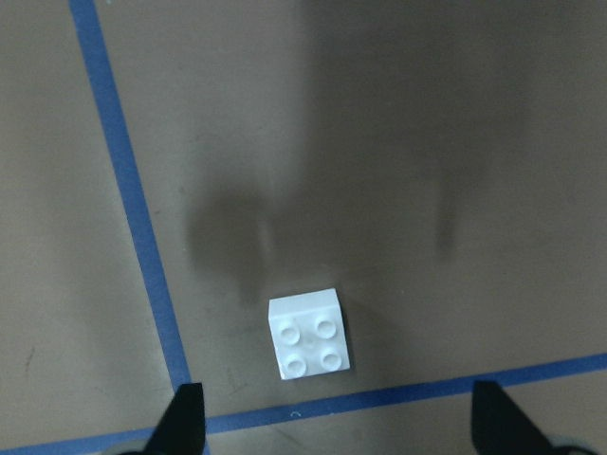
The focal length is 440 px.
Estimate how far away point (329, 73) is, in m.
0.182
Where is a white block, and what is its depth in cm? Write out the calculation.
Pixel: (306, 322)
Edge pixels: (301, 295), (315, 373)
Size in the image = sqrt((315 - 301)^2 + (373 - 295)^2) = 79 px
Physical size ≈ 3.6 cm
Depth = focal length * physical size / size in the image = 440 * 3.6 / 79 = 20.1 cm
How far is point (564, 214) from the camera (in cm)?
20.4
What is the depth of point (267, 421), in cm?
22.8
